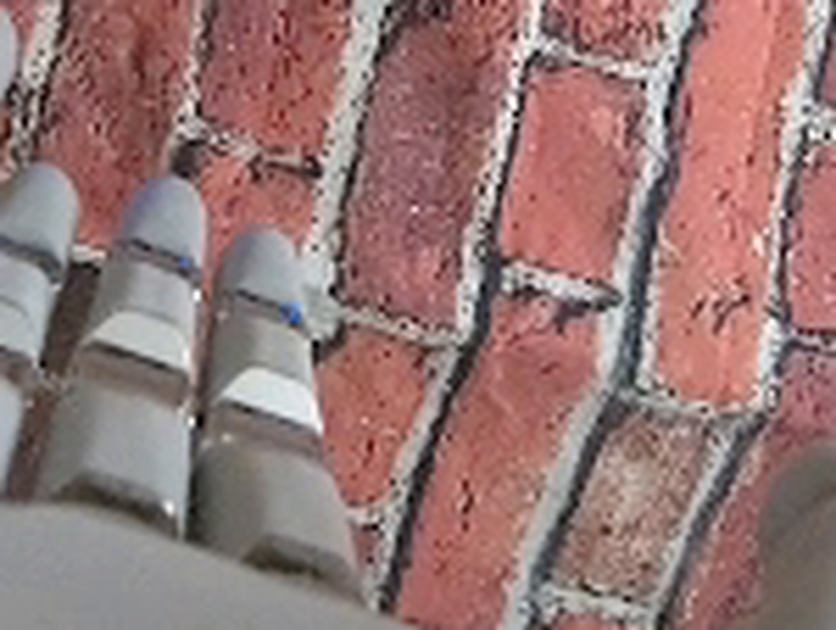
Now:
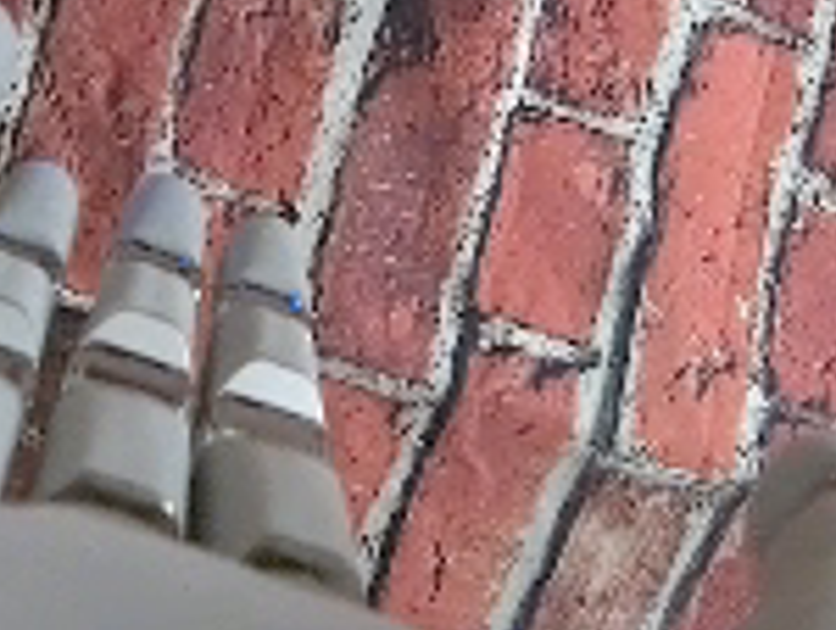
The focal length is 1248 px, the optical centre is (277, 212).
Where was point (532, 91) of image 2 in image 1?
[547, 39]
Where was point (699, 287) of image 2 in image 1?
[715, 223]
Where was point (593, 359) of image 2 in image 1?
[613, 298]
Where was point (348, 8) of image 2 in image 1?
out of view
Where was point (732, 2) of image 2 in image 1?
out of view
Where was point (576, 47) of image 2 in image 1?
out of view
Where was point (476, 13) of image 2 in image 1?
out of view
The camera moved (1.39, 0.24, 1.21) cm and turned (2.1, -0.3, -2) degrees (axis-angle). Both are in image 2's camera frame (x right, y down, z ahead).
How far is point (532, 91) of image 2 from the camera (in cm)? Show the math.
Match in image 1: (547, 39)
Lens distortion: small, but non-square pixels can throw off triangulation
Depth ≈ 54.4 cm
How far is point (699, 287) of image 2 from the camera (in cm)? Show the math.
Match in image 1: (715, 223)
Lens distortion: small
Without the rotation = (715, 223) rotated by (-2.1, 0.3, 2) degrees = (721, 284)
Shift in x = 721 − 699 = 22 px
Pixels from centre = 721 − 277 = 444 px
Depth = (focal length × move right − pixels from centre × move ahead) ÷ shift = (1248 × 1.39 − 444 × 1.21) ÷ 22 = (1734.72 − 537.24) ÷ 22 = 1197.48 ÷ 22 = 54.4 cm
